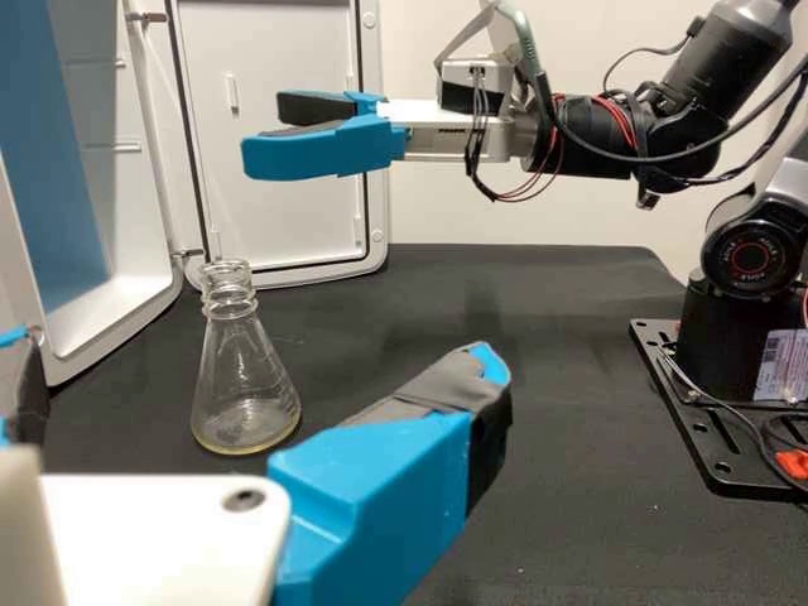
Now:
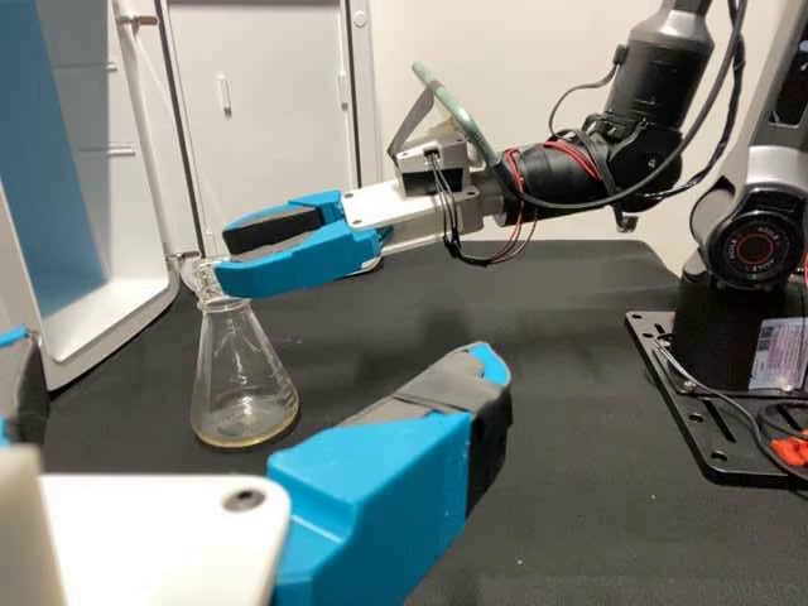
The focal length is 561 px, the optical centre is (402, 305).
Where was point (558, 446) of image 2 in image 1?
[560, 453]
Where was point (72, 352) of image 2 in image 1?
[74, 348]
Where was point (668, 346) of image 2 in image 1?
[673, 355]
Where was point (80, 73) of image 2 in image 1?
[88, 69]
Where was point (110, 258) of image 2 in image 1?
[114, 254]
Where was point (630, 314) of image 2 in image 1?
[635, 322]
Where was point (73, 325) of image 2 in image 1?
[76, 320]
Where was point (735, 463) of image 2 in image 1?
[739, 475]
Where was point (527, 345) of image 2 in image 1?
[535, 349]
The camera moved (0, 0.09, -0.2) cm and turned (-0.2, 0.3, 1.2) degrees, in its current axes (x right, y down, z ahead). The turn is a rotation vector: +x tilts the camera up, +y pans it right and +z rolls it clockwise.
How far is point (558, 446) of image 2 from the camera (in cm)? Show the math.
Same point in image 1: (560, 453)
Lens distortion: small
With the camera's turn undone = (560, 453) rotated by (0.2, -0.3, -1.2) degrees = (560, 447)
Shift in x = 560 - 558 = 2 px, too small to triangulate
Estimated depth ≈ 39.8 cm
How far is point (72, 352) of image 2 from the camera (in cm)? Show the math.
Same point in image 1: (74, 348)
Lens distortion: small
With the camera's turn undone = (74, 348) rotated by (0.2, -0.3, -1.2) degrees = (71, 353)
Shift in x = 71 - 72 = -1 px, too small to triangulate
Estimated depth ≈ 46.8 cm
